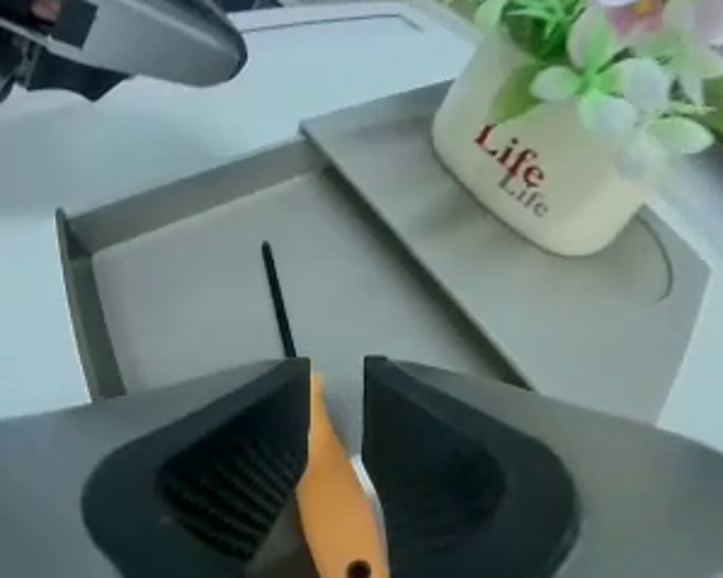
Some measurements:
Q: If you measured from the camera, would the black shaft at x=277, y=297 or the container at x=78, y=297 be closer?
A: Going with the container.
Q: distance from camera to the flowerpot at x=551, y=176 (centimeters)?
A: I'd say 15.1 cm.
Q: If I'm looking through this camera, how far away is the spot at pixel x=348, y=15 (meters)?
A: Roughly 0.381 m from the viewpoint.
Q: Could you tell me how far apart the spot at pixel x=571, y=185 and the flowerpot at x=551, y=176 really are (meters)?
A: I'd say 0.010 m.
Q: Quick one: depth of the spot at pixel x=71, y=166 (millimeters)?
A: I'd estimate 201 mm.
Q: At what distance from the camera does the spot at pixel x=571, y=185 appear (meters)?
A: The camera is 0.149 m from the spot at pixel x=571, y=185.
